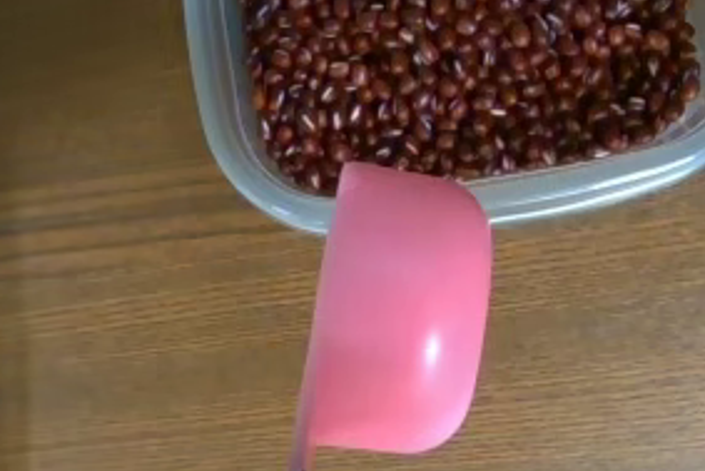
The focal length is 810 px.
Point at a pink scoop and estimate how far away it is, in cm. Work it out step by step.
Position in the image: (407, 260)
Endpoints: (378, 450), (422, 177)
Apparent span = √((422 - 378)² + (450 - 177)²) = 277 px
True span ≈ 3.9 cm
Depth = focal length × true span / apparent span = 810 × 3.9 / 277 = 11.4 cm
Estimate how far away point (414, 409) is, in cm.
10.8
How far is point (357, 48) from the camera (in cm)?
25.2
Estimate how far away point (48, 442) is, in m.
0.327
